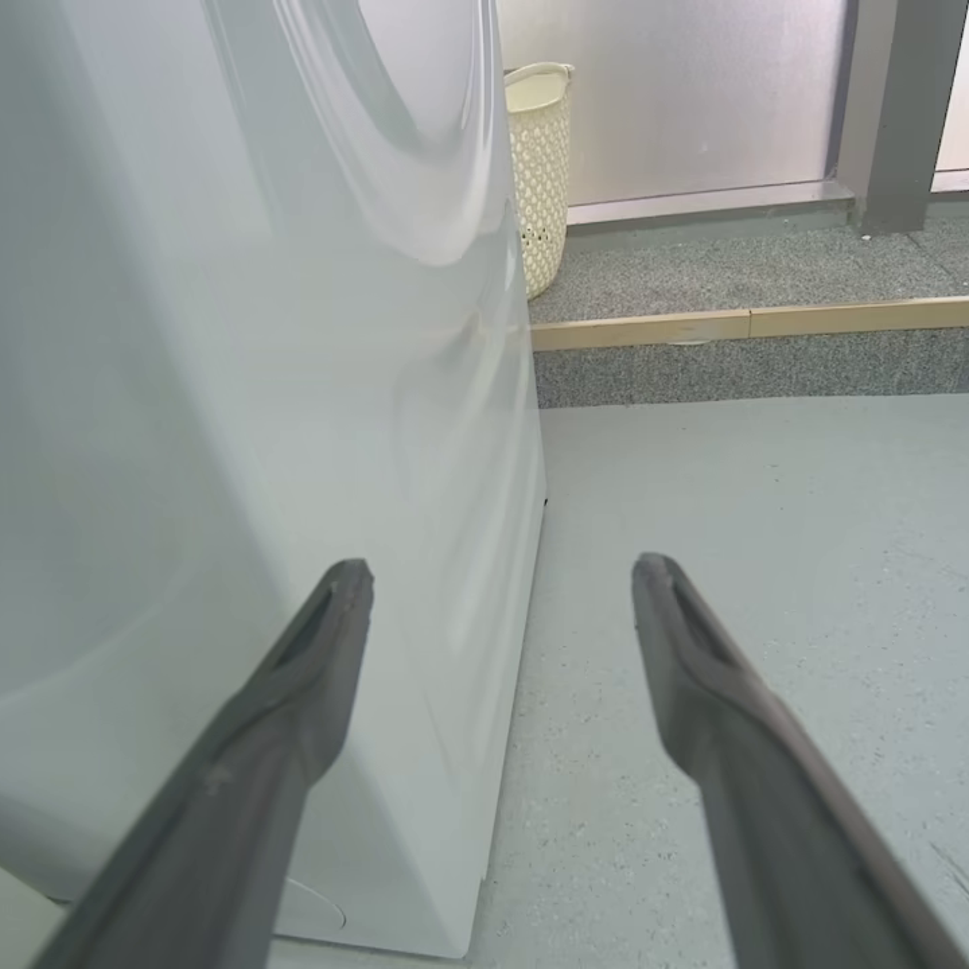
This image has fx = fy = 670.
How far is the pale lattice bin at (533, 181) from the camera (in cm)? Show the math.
Actual size: about 26.7 cm
Endpoints: (529, 296), (538, 64)
Size in the image = sqrt((538 - 529)^2 + (296 - 64)^2) = 232 px
Distance from the camera = focal length * actual size / size in the image = 670 * 26.7 / 232 = 77.1 cm
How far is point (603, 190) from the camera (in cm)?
110.0
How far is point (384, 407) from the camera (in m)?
0.252
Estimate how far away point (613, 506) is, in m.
0.719
